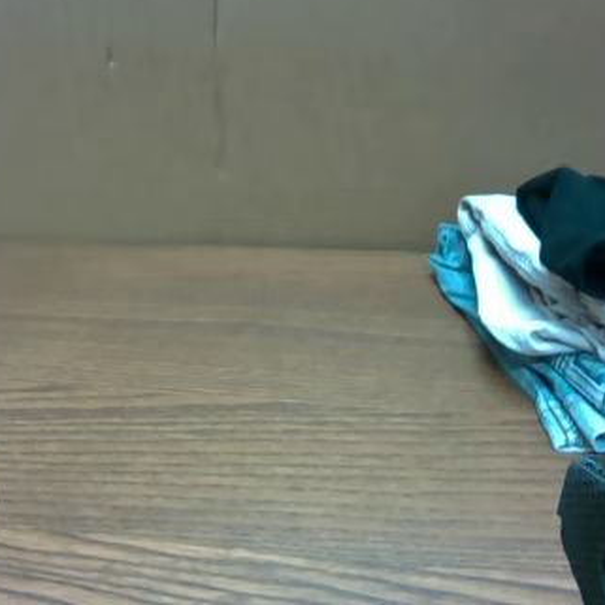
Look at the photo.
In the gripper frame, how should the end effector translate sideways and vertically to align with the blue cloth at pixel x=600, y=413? Right 18.7 cm, down 15.3 cm.
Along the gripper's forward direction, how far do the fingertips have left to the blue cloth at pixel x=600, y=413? Approximately 21.2 cm.
